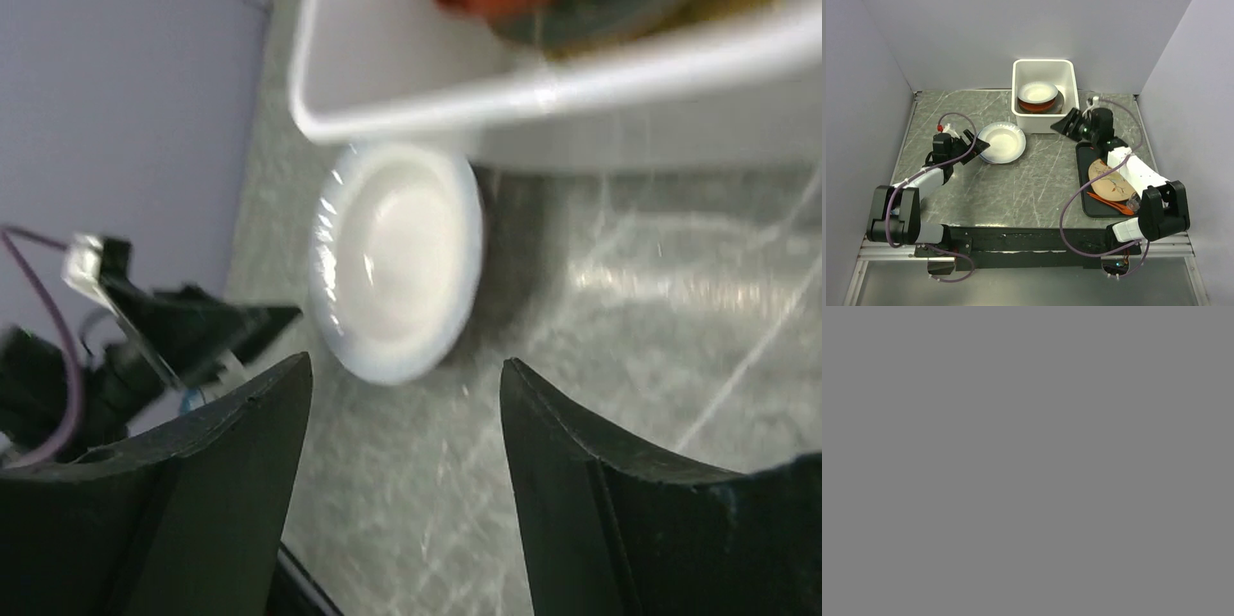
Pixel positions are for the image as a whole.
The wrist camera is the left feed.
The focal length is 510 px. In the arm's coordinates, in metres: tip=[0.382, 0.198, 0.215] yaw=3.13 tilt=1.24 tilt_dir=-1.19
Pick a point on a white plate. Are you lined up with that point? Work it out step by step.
White plate: at (400, 257)
Where the gripper would land if it went straight down: (682, 383)
Offset right in the image ≈ -0.211 m
Offset up in the image ≈ 0.111 m
Image right, in the arm's axes = (cos(yaw), sin(yaw)) = (cos(3.13), sin(3.13)) = (-1.000, 0.012)
Image up, in the arm's axes = (-sin(yaw), cos(yaw)) = (-0.012, -1.000)
Move = offset right × image right + offset up × image up = -0.211 × (-1.000, 0.012) + 0.111 × (-0.012, -1.000) = (0.210, -0.114) m
Target = tip + move = (0.382, 0.198) + (0.210, -0.114) = (0.592, 0.084) m
Length of the move = √(0.210² + (-0.114)²) = 0.239 m
Lined up (within 0.02 m)? 0.239 ≥ 0.02, so no
